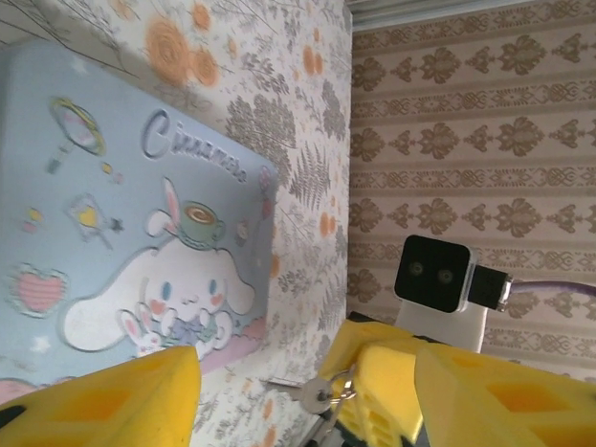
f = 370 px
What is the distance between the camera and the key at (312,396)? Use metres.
0.155
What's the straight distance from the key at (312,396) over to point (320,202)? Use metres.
0.424
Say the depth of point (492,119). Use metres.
0.653
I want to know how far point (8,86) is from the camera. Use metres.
0.107
